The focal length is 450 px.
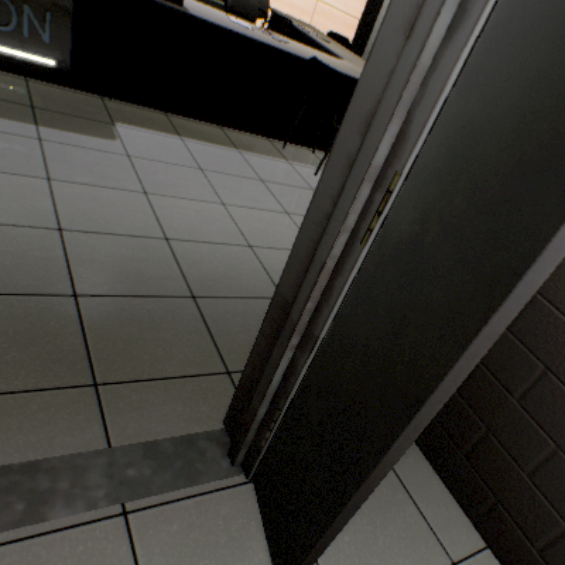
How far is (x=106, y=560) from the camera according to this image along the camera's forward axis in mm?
1155

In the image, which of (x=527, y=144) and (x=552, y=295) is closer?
(x=527, y=144)

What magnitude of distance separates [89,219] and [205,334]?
95 cm

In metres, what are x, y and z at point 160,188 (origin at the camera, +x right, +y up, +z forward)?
(-0.75, 0.56, 3.04)

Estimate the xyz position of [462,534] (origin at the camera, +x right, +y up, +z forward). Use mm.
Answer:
(685, -958, 1547)

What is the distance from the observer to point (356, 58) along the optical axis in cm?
634

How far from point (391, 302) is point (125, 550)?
988mm

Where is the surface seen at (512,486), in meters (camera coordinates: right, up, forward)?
(0.83, -0.73, 1.47)

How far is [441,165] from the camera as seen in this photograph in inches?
32.9

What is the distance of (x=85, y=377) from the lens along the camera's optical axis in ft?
5.36

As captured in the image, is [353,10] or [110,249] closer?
[110,249]

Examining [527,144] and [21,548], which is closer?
[527,144]

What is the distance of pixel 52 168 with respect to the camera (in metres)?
2.78

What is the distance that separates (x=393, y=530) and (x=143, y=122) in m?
3.52

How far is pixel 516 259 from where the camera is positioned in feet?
2.12

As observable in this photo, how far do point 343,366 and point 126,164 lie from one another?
2.57 metres

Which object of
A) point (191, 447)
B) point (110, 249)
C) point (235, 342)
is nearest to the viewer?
point (191, 447)

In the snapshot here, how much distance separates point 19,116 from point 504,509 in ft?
11.4

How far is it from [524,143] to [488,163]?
68 mm

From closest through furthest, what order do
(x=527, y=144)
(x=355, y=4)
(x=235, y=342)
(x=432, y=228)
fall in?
(x=527, y=144), (x=432, y=228), (x=235, y=342), (x=355, y=4)

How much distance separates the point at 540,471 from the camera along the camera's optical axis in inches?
54.7

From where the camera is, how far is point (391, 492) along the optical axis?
1.61 m

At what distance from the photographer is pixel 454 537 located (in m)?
1.52
